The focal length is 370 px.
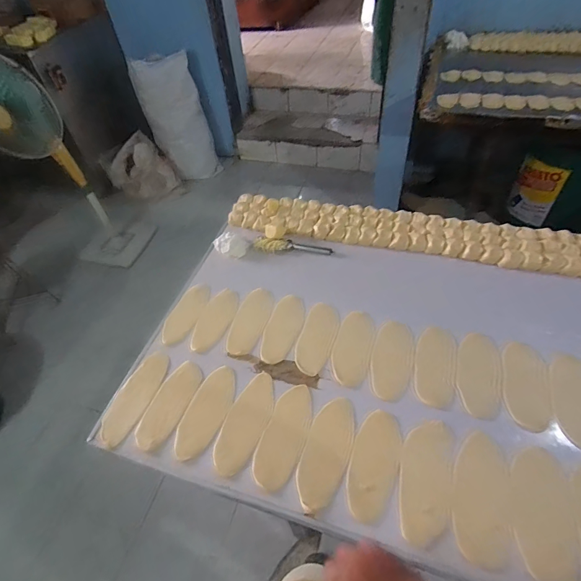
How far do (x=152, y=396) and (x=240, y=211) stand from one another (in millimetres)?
586

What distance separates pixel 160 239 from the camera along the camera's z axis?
99.63 inches

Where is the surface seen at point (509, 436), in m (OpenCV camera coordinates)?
(0.376, 0.252, 0.649)

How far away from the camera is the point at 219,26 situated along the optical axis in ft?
7.369

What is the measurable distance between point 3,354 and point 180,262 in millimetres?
1185

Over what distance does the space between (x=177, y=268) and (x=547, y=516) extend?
7.907 feet

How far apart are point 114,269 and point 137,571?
5.362 feet

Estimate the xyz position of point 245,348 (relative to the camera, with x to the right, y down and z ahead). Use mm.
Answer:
(-100, 127, 804)

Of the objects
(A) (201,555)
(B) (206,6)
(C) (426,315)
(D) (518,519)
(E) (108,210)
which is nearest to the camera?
(D) (518,519)

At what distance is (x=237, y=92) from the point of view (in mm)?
2607

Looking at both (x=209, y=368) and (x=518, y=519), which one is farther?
(x=209, y=368)

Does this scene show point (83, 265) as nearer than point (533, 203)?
No

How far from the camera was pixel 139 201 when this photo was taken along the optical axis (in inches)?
97.16

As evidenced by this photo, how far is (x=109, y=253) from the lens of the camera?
7.619 ft

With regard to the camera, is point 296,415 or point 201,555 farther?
point 201,555

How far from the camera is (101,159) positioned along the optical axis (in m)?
2.430

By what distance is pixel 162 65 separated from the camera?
7.426 ft

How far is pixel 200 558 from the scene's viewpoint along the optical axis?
4.147 ft

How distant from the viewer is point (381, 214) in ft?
3.345

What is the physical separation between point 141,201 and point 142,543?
1.973 m

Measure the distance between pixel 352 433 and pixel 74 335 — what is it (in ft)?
5.988

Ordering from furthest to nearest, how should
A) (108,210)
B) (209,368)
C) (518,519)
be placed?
(108,210) → (209,368) → (518,519)

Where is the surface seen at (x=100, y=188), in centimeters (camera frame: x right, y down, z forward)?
(-132.9, -71.5, 249.4)
